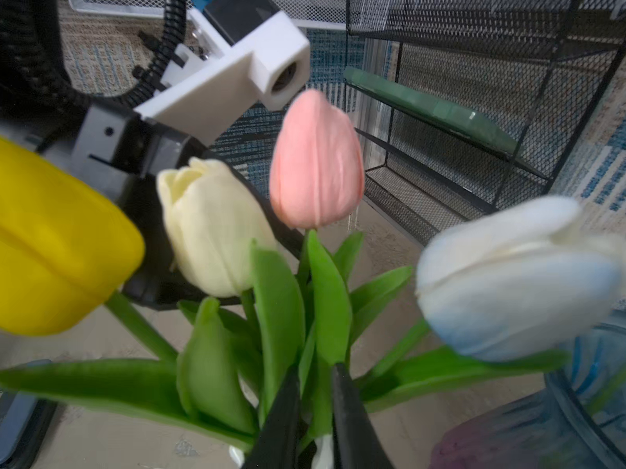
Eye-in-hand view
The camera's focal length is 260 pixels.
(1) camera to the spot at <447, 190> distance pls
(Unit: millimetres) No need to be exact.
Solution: roughly 481 mm
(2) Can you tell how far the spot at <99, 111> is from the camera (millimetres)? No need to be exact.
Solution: roughly 83 mm
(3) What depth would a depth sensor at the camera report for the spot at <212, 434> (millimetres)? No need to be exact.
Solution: roughly 100 mm
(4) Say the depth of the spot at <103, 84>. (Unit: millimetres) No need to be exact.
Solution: roughly 422 mm
